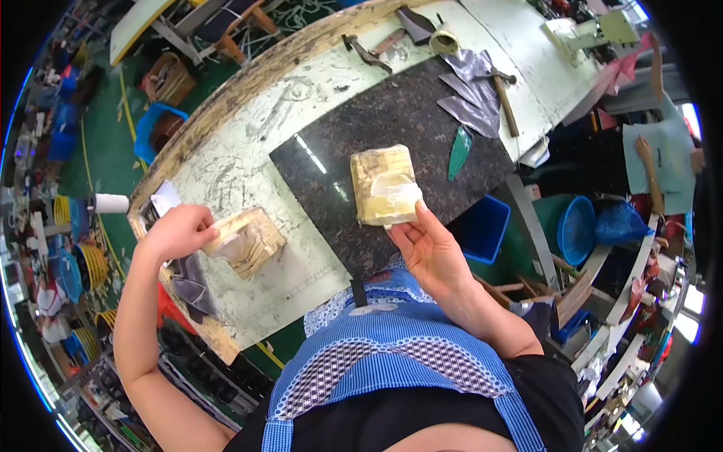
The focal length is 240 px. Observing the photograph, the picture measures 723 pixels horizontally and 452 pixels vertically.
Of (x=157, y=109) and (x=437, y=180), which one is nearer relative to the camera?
(x=437, y=180)

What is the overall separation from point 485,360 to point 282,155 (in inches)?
20.32

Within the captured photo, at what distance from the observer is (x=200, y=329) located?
484mm

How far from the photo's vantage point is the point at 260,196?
0.516m

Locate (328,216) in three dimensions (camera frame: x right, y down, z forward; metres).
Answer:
(-0.055, -0.015, 0.498)

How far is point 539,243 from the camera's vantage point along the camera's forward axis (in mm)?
1055

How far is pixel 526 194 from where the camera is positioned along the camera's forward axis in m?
1.121

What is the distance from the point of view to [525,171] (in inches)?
23.31

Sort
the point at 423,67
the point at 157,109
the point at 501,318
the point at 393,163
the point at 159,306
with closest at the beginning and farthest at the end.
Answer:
the point at 501,318, the point at 393,163, the point at 423,67, the point at 159,306, the point at 157,109

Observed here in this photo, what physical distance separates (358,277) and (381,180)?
0.252 m

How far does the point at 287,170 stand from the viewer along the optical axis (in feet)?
1.600

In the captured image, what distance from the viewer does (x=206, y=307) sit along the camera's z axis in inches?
20.70

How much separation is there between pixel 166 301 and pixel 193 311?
382 millimetres

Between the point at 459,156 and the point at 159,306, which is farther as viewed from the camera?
the point at 159,306

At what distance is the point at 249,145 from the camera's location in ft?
1.638

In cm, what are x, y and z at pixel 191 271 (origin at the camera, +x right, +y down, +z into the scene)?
(-42.4, 12.6, 49.4)

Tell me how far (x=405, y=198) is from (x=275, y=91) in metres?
0.429

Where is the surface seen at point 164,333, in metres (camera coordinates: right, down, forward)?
(-1.104, 0.637, 0.913)

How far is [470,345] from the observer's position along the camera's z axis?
0.743 ft

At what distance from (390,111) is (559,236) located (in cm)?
166.1

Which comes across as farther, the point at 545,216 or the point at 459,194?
the point at 545,216

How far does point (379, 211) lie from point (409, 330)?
15.9 centimetres

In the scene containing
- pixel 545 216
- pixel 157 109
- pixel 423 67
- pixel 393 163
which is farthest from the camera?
pixel 545 216
